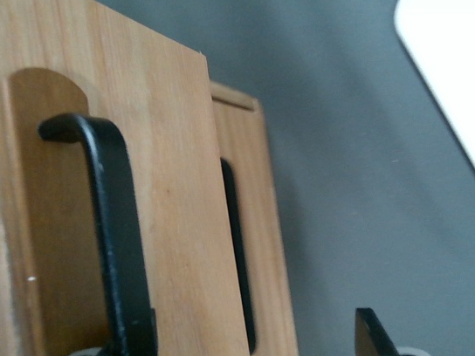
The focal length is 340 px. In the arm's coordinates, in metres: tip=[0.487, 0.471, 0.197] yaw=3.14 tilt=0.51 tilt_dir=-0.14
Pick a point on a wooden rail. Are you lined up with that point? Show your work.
Wooden rail: pixel (43, 234)
Spot straight below the gripper: (369, 237)
Offset right in the image ≈ -0.053 m
Offset up in the image ≈ 0.043 m
Image right, in the arm's axes = (cos(yaw), sin(yaw)) = (cos(3.14), sin(3.14)) = (-1.000, 0.002)
Image up, in the arm's axes = (-sin(yaw), cos(yaw)) = (-0.002, -1.000)
Move = offset right · image right + offset up · image up = -0.053 · (-1.000, 0.002) + 0.043 · (-0.002, -1.000) = (0.053, -0.043) m
New position = tip + move = (0.487, 0.471) + (0.053, -0.043) = (0.540, 0.428) m
Distance to move = √(0.053² + (-0.043)²) = 0.068 m
Lined up (within 0.02 m)? 0.068 ≥ 0.02, so no
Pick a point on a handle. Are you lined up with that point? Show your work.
Handle: pixel (113, 250)
Spot straight below the gripper: (369, 237)
Offset right in the image ≈ -0.014 m
Offset up in the image ≈ 0.040 m (measured in the arm's xy plane; from this camera angle, the point appears below the landing spot)
Image right, in the arm's axes = (cos(yaw), sin(yaw)) = (cos(3.14), sin(3.14)) = (-1.000, 0.002)
Image up, in the arm's axes = (-sin(yaw), cos(yaw)) = (-0.002, -1.000)
Move = offset right · image right + offset up · image up = -0.014 · (-1.000, 0.002) + 0.040 · (-0.002, -1.000) = (0.014, -0.040) m
New position = tip + move = (0.487, 0.471) + (0.014, -0.040) = (0.501, 0.431) m
Distance to move = √(0.014² + (-0.040)²) = 0.042 m
Lined up (within 0.02 m)? 0.042 ≥ 0.02, so no
